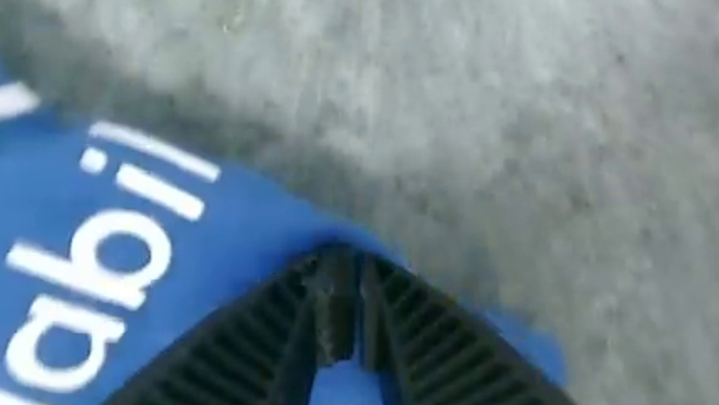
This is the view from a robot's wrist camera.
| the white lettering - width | 1.3 cm |
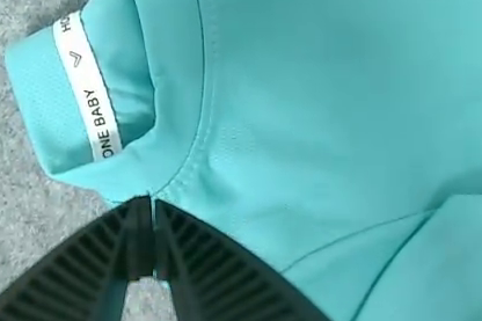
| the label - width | 1.0 cm |
